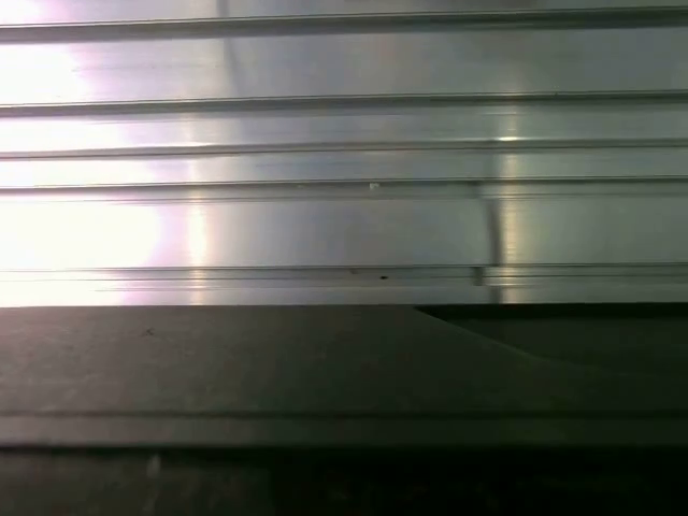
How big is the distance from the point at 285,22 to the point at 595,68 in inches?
5.81

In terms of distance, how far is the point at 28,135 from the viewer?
0.205m

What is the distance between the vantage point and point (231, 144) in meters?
0.203

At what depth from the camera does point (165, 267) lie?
211mm

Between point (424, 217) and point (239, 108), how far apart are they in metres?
0.102

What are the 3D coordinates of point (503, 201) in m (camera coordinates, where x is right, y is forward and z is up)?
(0.077, 0.207, 0.030)

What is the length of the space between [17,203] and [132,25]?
0.104m

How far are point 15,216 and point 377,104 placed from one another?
18.6cm

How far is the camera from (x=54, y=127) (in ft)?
0.672

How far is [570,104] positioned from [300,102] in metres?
0.127

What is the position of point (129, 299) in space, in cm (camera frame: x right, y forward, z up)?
(-11.0, 21.9, -1.9)

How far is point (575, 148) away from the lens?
20.1 cm

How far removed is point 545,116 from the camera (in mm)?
200

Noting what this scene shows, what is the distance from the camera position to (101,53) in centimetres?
20.3

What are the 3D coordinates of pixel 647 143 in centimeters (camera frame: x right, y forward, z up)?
(14.3, 20.0, 5.6)

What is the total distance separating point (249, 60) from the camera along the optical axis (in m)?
0.201

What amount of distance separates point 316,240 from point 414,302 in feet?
0.189

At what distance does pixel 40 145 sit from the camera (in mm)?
205
